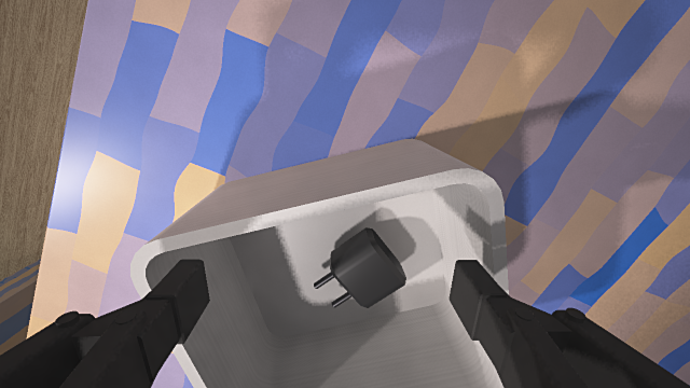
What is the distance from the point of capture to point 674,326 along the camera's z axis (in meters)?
0.227

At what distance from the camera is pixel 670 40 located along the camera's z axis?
0.515 feet

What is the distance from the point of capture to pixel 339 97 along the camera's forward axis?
0.526 feet

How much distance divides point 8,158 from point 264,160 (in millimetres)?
1536

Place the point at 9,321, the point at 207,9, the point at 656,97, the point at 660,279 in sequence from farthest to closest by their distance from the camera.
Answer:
the point at 9,321, the point at 660,279, the point at 656,97, the point at 207,9

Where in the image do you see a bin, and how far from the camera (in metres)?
(281, 265), 0.191 metres

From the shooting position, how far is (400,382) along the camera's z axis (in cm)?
16.0

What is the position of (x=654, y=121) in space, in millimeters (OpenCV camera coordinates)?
(189, -44, 172)

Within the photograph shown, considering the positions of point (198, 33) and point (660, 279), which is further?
point (660, 279)

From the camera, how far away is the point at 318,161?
0.553ft

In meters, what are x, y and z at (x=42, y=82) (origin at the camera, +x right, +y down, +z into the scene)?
(-1.067, -0.394, 0.993)

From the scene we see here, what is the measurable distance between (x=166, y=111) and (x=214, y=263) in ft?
0.295

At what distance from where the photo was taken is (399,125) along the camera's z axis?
16.7 centimetres

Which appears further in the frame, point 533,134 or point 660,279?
point 660,279

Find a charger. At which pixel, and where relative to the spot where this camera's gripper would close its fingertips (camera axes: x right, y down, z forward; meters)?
(364, 269), offset (0.017, 0.010, 0.054)

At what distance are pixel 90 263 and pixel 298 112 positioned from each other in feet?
0.570

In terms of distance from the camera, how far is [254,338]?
18.5 cm

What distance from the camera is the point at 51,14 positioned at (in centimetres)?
92.8

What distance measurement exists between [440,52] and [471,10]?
0.081 ft
